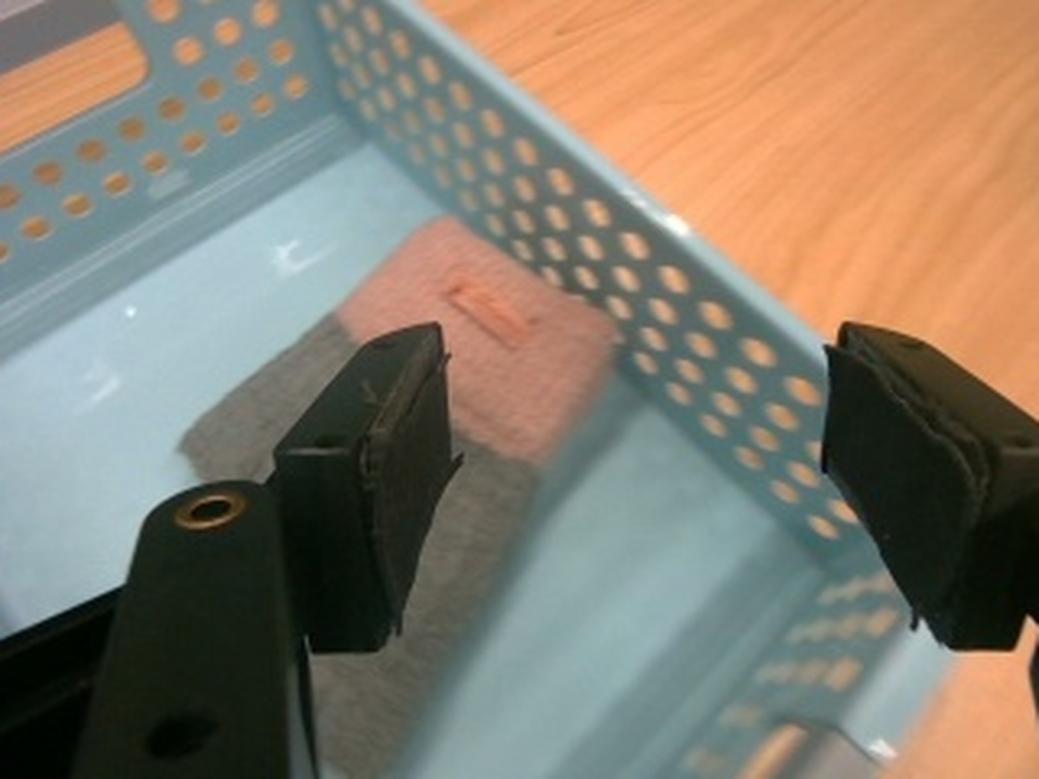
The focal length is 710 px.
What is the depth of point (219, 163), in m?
0.27
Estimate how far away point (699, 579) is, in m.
0.23
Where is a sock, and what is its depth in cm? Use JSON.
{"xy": [530, 339], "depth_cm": 21.3}
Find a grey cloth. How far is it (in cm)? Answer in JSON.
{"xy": [375, 689], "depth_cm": 19.0}
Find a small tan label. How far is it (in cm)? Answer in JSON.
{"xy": [491, 313], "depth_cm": 21.2}
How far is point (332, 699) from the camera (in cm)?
18.6
